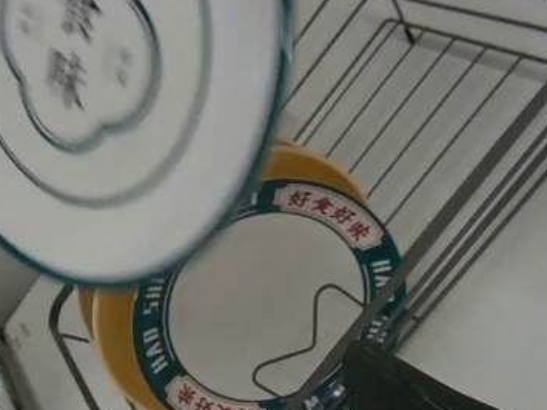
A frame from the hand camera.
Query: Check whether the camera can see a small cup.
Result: nope
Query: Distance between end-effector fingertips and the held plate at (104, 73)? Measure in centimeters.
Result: around 10.1 centimeters
